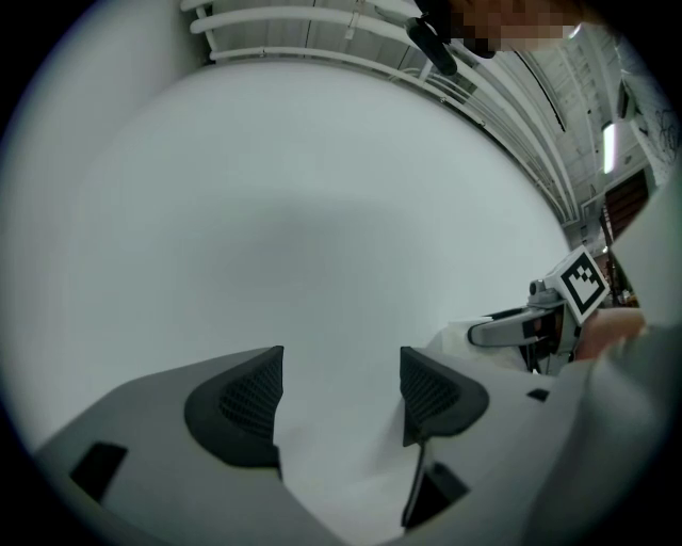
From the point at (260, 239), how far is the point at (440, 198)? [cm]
34.1 centimeters
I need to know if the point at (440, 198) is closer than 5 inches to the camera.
no
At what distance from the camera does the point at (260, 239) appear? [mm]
179 millimeters
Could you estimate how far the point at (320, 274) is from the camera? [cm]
18.6 centimeters
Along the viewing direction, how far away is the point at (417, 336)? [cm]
19.4 centimeters
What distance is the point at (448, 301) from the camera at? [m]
0.222 meters
